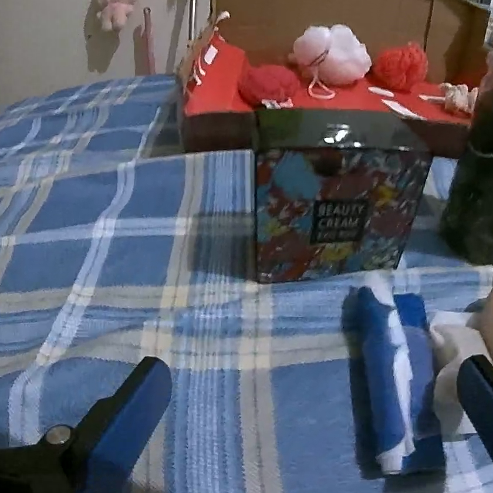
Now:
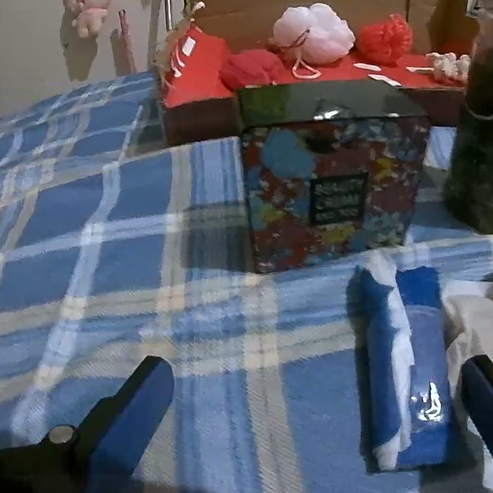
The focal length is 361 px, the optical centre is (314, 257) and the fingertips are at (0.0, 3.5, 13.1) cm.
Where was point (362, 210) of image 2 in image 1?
[361, 233]
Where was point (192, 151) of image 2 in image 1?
[206, 160]
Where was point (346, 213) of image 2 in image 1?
[346, 234]
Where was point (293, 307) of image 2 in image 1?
[288, 316]
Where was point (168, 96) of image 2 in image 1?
[188, 104]
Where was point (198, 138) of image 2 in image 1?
[213, 147]
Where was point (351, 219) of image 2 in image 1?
[350, 240]
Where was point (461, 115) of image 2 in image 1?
[464, 150]
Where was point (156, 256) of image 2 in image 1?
[164, 256]
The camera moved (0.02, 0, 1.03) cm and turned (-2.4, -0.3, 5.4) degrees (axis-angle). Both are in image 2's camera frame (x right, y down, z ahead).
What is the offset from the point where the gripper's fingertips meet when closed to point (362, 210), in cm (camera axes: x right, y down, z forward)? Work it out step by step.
Same point in image 1: (361, 233)
Lens distortion: small
With the camera's turn undone = (361, 233) rotated by (2.4, 0.3, -5.4) degrees = (360, 213)
Disparity in y = 213 - 210 = 3 px, too small to triangulate
Depth ~ 14.0 cm
Right of the camera = (x - centre x) * depth / focal length = (362 - 314) * 14.0 / 361 = 1.9 cm
Down from the camera = (y - centre y) * depth / focal length = (210 - 257) * 14.0 / 361 = -1.8 cm
Offset = (right, down, depth) - fingertips = (1.9, -1.8, 14.0) - (0.0, 3.5, 13.1) = (1.9, -5.3, 0.9) cm
Between the fingers? no
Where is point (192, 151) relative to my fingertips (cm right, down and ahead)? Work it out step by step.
Same point in image 1: (206, 160)
Lens distortion: too large to triangulate
Depth ~ 20.1 cm
Right of the camera ~ -7.3 cm
Down from the camera ~ -6.4 cm
Offset = (right, down, depth) - fingertips = (-7.3, -6.4, 20.1) - (0.0, 3.5, 13.1) = (-7.3, -9.9, 7.0) cm
Between the fingers? no
